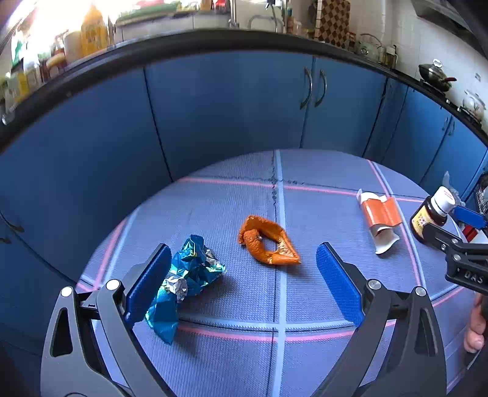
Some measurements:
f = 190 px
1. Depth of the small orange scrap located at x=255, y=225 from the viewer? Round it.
16 cm
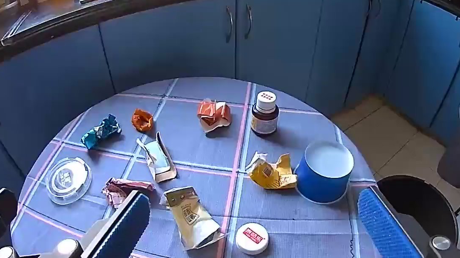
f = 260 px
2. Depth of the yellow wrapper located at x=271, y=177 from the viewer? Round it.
35 cm
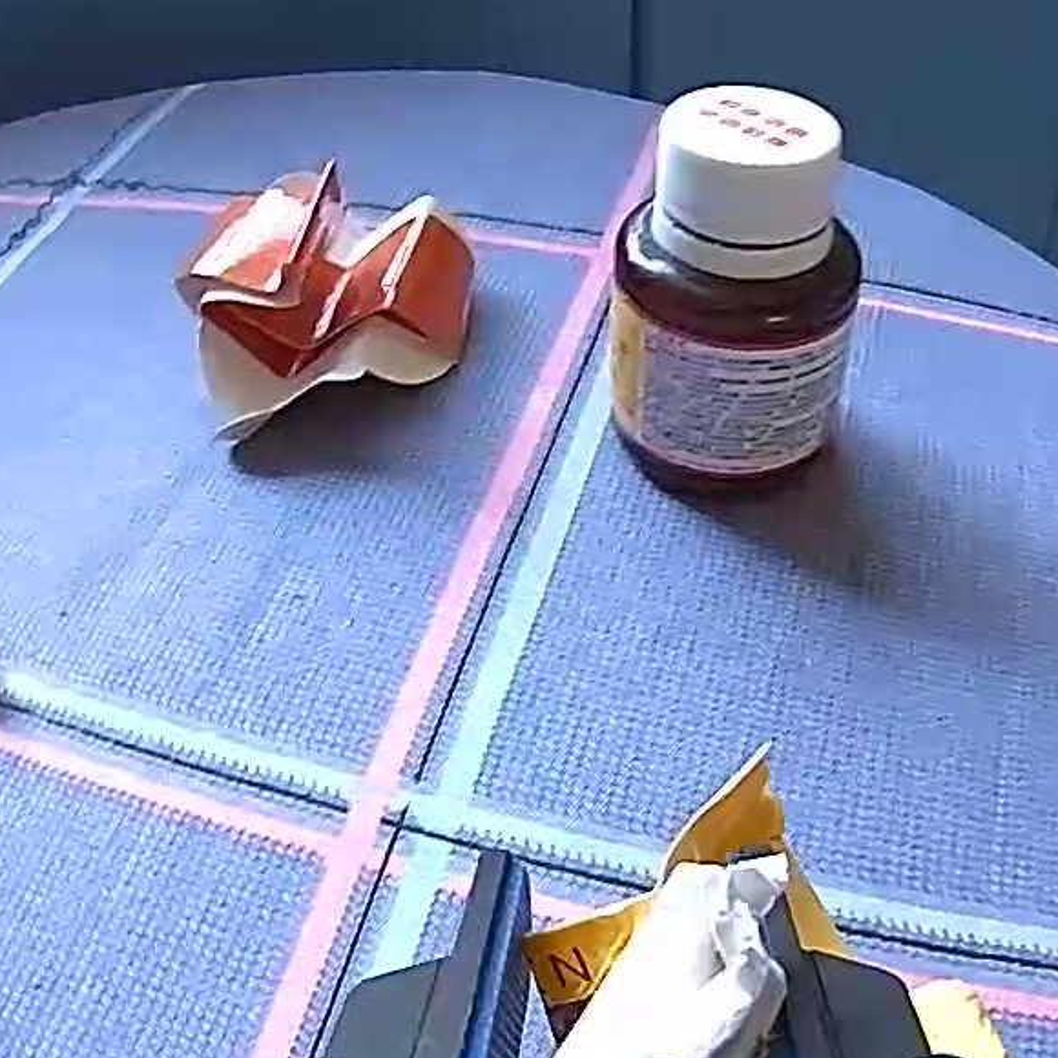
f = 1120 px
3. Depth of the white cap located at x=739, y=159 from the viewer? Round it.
16 cm
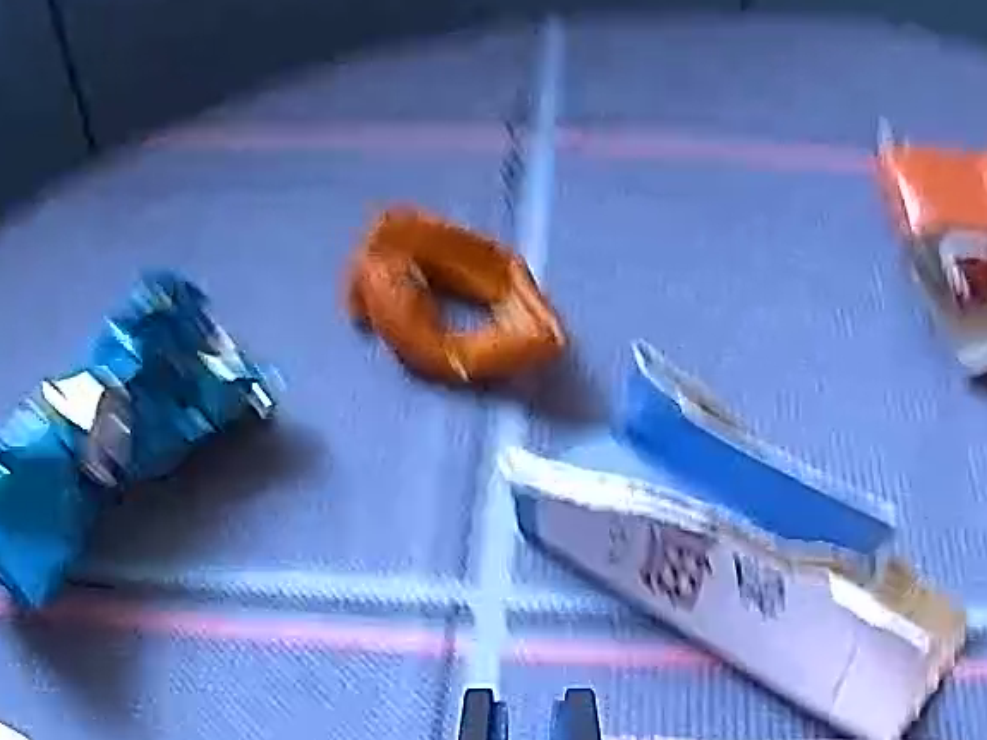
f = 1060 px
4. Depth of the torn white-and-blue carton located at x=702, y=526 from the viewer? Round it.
17 cm
